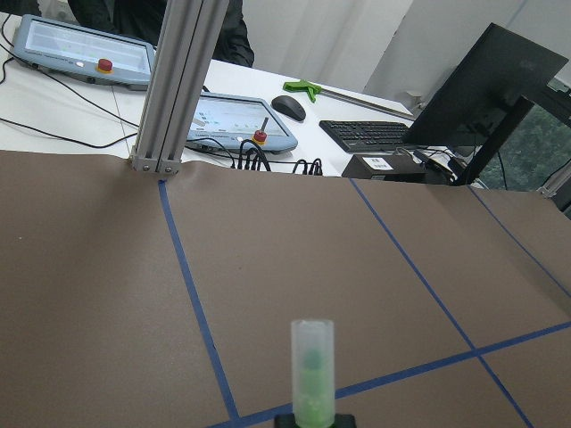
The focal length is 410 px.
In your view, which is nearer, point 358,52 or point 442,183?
point 442,183

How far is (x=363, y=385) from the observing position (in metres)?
0.491

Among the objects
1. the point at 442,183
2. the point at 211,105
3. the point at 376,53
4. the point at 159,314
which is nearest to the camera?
the point at 159,314

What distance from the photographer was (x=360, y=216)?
76.5cm

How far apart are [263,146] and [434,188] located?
419mm

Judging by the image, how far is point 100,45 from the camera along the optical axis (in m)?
1.004

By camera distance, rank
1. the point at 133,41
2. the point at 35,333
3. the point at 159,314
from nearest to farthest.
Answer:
the point at 35,333 < the point at 159,314 < the point at 133,41

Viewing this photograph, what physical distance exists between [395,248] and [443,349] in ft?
0.645

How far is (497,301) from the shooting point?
0.739 meters

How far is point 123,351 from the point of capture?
0.405 m

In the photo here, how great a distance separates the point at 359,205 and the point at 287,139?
31.9 cm

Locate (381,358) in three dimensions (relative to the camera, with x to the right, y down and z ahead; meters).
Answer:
(0.123, 0.183, 0.533)

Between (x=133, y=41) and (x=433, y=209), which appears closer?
(x=433, y=209)

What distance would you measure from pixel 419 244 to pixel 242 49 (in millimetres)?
1133

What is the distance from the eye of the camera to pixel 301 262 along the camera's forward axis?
606 millimetres

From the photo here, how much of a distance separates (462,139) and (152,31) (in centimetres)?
103.7

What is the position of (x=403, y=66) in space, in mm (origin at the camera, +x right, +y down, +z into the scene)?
(669, -846, 2342)

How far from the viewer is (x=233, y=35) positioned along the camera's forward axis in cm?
152.8

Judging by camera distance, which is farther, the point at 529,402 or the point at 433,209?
the point at 433,209

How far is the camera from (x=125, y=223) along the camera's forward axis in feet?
1.725

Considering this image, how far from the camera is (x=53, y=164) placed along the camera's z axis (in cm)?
55.0

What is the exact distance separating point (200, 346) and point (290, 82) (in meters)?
1.102

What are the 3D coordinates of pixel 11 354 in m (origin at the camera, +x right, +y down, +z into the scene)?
(-0.242, 0.123, 0.364)
